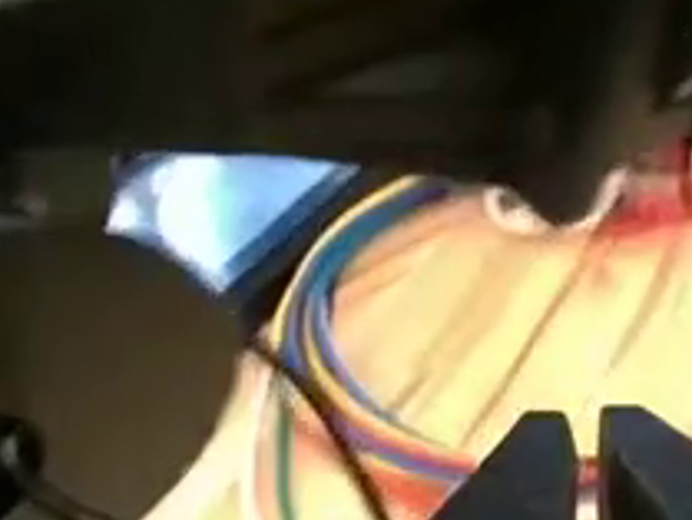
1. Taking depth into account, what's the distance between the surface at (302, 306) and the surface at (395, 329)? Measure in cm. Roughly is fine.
5 centimetres.
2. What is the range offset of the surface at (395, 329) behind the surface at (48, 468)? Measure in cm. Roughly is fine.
44 centimetres.
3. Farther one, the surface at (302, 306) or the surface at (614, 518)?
The surface at (302, 306).
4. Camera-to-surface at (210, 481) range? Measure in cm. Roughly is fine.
46 centimetres.
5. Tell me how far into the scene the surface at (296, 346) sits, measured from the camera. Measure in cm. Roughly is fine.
52 centimetres.
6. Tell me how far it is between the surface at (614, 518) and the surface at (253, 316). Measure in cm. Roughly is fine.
48 centimetres.
